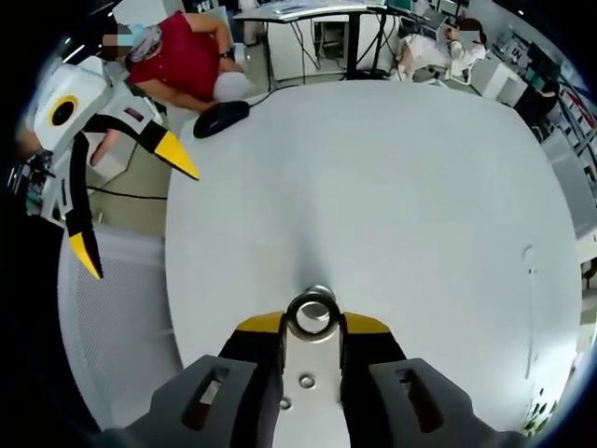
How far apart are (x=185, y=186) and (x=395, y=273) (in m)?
0.325

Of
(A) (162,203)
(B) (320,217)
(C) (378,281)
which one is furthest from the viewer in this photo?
(A) (162,203)

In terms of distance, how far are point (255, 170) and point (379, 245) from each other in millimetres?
192

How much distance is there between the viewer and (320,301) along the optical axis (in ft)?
0.419

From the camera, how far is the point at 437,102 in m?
0.303

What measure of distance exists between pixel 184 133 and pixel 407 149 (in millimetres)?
417

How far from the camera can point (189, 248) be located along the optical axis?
0.772ft

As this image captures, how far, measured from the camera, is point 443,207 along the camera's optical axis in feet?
0.745

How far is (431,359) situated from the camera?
0.540ft

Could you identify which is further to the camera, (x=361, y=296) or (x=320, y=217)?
(x=320, y=217)

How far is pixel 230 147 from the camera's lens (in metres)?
0.286

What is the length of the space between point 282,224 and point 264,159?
4.19 inches

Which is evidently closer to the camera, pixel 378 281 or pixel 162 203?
pixel 378 281

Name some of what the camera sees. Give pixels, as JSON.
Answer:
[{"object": "large washer", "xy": [290, 319]}]

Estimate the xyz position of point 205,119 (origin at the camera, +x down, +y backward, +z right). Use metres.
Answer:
(-0.191, -0.279, -0.176)

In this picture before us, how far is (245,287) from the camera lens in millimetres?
214

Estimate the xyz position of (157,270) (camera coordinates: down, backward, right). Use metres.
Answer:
(0.063, -0.232, -0.223)

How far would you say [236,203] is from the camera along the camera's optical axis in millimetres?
250
